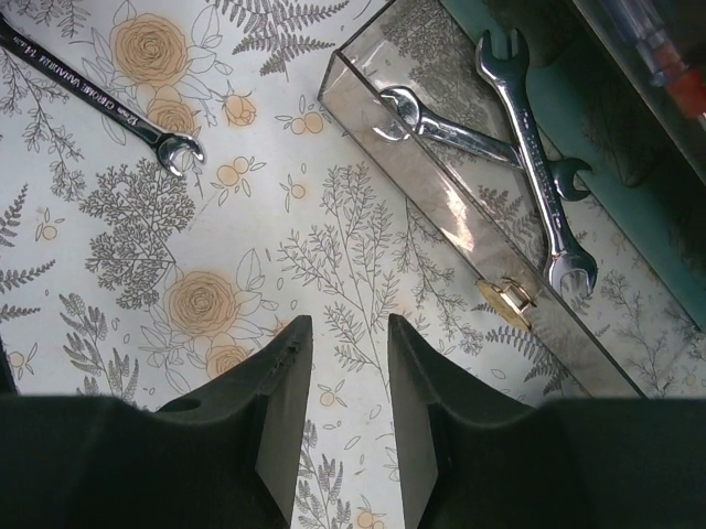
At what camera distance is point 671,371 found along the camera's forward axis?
0.332 meters

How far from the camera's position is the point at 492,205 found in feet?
0.956

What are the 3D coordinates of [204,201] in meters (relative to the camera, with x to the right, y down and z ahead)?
(-0.087, -0.040, 0.253)

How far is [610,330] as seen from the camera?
1.041 ft

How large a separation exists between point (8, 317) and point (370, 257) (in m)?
0.207

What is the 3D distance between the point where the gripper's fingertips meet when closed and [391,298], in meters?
0.134

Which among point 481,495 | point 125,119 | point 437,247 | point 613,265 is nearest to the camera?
point 481,495

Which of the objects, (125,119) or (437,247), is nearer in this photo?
(125,119)

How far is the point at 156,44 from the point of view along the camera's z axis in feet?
0.793

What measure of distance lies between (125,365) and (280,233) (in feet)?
0.389

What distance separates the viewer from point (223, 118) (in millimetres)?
252

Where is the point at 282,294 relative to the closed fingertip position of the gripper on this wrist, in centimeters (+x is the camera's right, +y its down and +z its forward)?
(-4.2, -0.4, 11.7)

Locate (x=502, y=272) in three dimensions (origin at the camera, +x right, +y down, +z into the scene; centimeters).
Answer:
(8.6, 0.2, 25.0)

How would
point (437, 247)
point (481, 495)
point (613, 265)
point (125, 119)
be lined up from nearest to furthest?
point (481, 495), point (125, 119), point (437, 247), point (613, 265)

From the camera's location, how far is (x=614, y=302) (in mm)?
316

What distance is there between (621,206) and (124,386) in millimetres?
349

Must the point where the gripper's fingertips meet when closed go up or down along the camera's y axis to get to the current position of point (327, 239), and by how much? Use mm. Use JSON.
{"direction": "up", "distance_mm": 38}

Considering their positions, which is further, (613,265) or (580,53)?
(613,265)

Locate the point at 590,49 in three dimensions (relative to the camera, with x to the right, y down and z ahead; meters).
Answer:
(0.163, -0.151, 0.294)

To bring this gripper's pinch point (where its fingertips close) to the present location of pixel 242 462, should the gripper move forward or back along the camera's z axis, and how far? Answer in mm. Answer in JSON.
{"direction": "back", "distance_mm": 90}

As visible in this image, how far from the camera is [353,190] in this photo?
10.67 inches

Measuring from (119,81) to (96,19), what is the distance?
0.034 meters

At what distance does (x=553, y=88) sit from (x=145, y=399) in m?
0.327

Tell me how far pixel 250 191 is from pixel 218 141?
3.4 centimetres

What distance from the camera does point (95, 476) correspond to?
3.2 centimetres

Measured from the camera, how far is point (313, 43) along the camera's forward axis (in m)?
0.260

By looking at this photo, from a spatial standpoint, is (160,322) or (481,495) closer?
(481,495)
